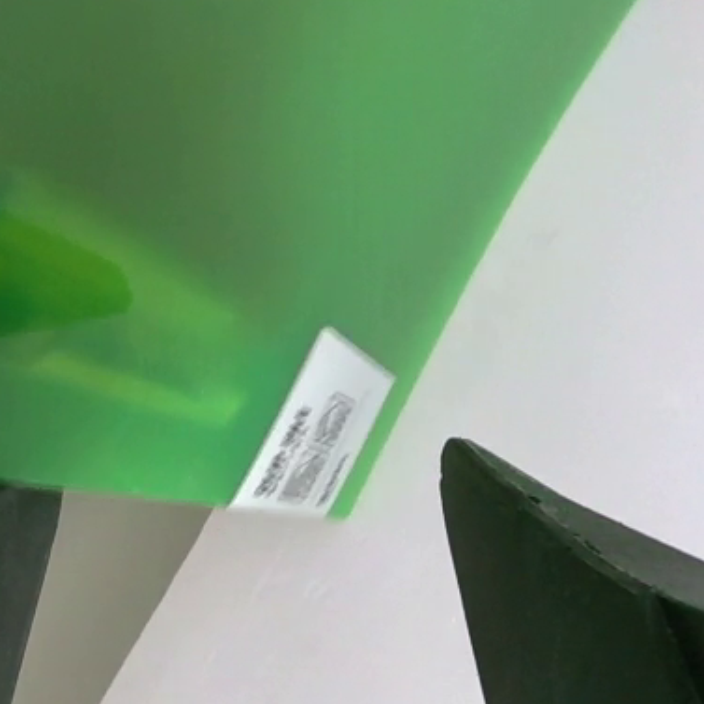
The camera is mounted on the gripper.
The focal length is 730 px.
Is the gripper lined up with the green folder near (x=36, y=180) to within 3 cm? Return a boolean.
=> false
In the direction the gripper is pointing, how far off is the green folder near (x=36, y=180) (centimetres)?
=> 1.0 cm
